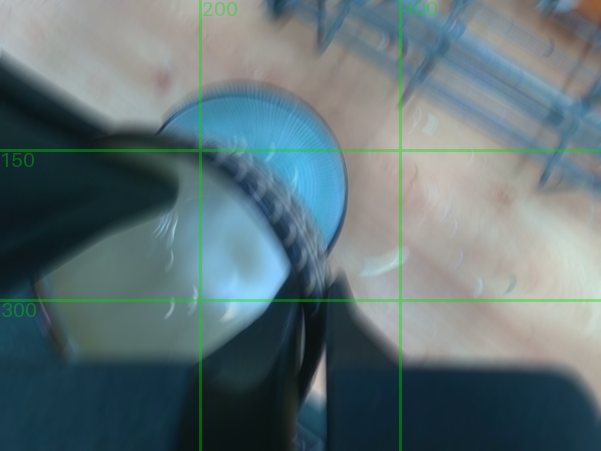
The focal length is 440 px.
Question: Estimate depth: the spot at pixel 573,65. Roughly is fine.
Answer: The depth of the spot at pixel 573,65 is 31 cm.

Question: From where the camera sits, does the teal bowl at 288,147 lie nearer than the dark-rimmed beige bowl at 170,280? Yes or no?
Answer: No.

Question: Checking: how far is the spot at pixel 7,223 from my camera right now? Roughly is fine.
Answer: The depth of the spot at pixel 7,223 is 13 cm.

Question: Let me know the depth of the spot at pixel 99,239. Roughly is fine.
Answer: The spot at pixel 99,239 sits 17 cm from the camera.

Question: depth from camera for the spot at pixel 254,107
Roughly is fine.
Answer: The z-distance from the camera to the spot at pixel 254,107 is 25 cm.

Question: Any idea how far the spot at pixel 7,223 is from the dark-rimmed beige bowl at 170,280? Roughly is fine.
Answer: A string stretched from the spot at pixel 7,223 to the dark-rimmed beige bowl at 170,280 would measure 7 cm.

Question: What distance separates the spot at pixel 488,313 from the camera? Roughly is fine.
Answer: The camera sees the spot at pixel 488,313 at a depth of 32 cm.

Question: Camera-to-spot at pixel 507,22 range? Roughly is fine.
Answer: The camera sees the spot at pixel 507,22 at a depth of 31 cm.

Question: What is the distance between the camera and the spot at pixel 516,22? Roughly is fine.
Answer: The spot at pixel 516,22 appears at a camera distance of 31 cm.

